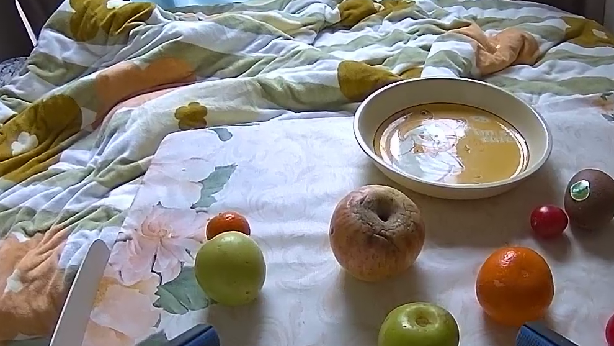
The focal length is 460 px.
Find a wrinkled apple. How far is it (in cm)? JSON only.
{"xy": [377, 233], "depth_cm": 31.3}
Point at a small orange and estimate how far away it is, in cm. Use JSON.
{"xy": [227, 224], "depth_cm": 35.8}
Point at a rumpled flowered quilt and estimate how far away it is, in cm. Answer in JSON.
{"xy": [180, 79], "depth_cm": 92.6}
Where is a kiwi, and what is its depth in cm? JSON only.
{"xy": [591, 197], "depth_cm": 36.1}
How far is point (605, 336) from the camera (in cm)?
29.7
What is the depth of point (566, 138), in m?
0.479
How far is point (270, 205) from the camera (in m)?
0.414
